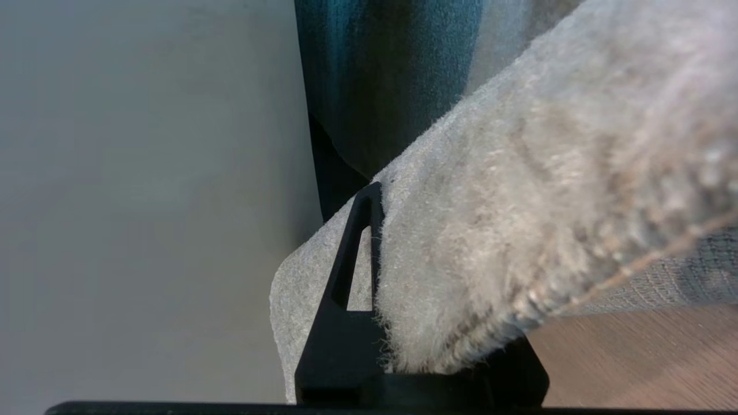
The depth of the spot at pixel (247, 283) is 255 mm.
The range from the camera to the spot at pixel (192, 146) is 179 mm.
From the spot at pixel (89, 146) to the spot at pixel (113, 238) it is 50 mm.
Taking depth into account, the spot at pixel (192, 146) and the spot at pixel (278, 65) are 58 mm apart.
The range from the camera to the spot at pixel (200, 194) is 195 mm.
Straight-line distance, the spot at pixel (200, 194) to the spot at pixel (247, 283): 85 mm.
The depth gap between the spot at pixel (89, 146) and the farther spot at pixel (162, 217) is 37 mm.
